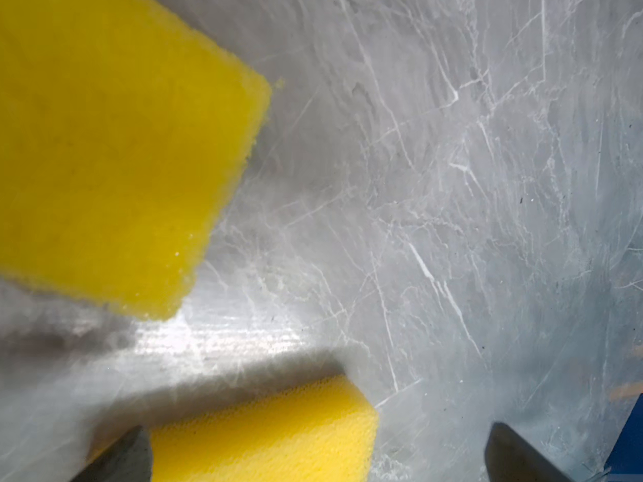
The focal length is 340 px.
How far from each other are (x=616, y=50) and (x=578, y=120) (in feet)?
0.149

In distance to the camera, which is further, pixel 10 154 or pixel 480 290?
pixel 480 290

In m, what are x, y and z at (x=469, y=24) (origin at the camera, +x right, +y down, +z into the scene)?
(0.064, -0.087, 0.151)

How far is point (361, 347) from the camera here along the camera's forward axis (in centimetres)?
17.5

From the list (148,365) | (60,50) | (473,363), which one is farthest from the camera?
(473,363)

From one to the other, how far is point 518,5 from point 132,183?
0.182m

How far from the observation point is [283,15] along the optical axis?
0.110 meters

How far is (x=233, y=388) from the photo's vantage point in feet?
0.465

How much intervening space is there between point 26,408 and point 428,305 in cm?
17.6

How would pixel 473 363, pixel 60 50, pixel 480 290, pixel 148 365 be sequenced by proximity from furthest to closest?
pixel 473 363
pixel 480 290
pixel 148 365
pixel 60 50

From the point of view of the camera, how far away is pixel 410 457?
23.4cm

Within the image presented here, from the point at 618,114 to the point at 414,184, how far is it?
19.6 cm

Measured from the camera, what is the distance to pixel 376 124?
0.461 feet

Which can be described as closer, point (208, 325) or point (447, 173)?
point (208, 325)

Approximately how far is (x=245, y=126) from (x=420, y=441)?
230 mm

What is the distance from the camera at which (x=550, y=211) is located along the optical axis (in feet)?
0.769

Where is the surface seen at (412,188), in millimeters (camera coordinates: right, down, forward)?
(42, -23, 161)

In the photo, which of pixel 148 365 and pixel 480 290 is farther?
pixel 480 290

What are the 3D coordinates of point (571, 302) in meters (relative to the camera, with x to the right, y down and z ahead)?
(0.217, 0.051, 0.300)

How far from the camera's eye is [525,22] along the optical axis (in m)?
0.169

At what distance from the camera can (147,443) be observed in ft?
0.300

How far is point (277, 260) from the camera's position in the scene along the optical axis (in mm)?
135

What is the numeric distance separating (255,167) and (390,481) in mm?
218
